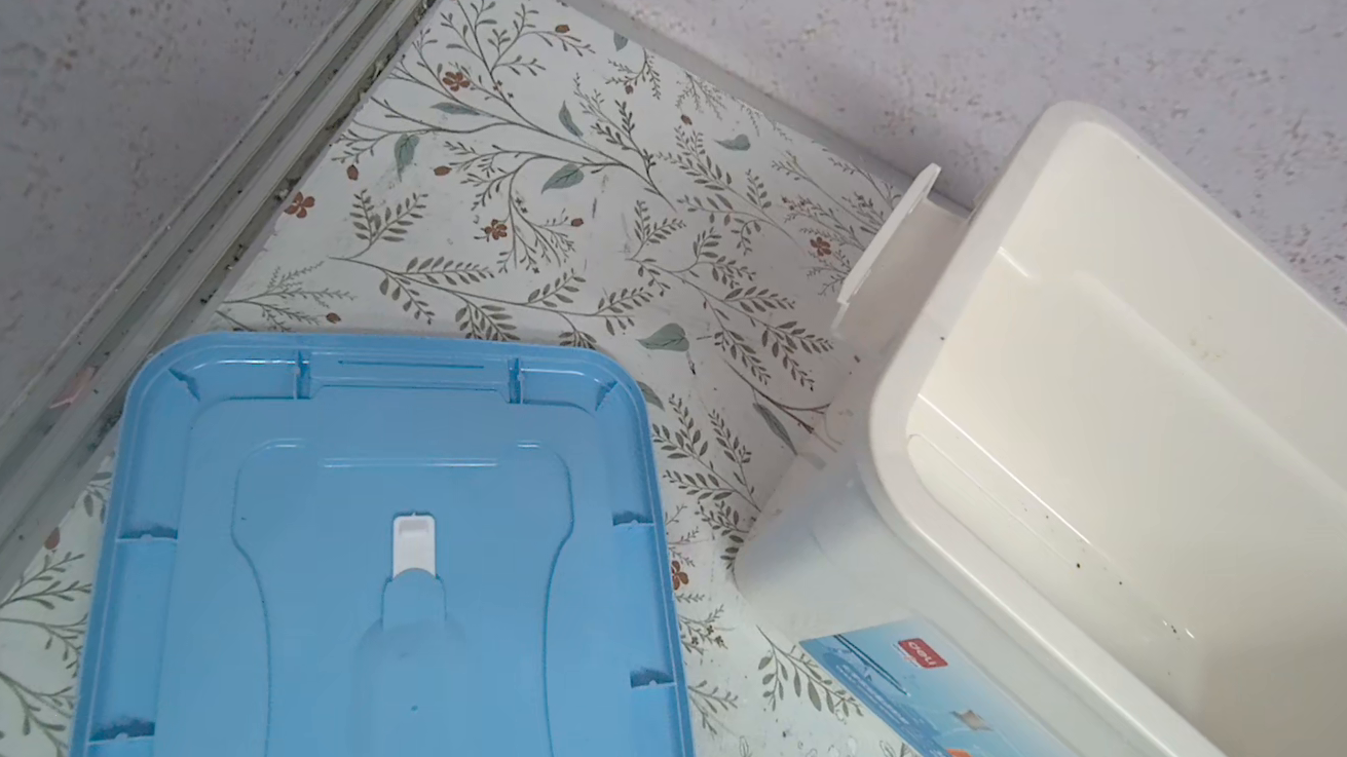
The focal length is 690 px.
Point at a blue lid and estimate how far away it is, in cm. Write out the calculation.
Location: (381, 657)
Endpoints: (77, 709), (686, 705)
Size in pixels = √((686 − 77)² + (709 − 705)²) = 609 px
Real size ≈ 25.0 cm
Distance = focal length × real size / size in pixels = 690 × 25.0 / 609 = 28.3 cm
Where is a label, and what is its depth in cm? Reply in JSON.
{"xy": [901, 666], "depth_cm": 29.3}
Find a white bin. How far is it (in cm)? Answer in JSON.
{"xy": [1285, 602], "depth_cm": 38.3}
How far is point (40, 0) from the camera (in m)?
0.280
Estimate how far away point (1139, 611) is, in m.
0.433
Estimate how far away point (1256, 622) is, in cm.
40.0
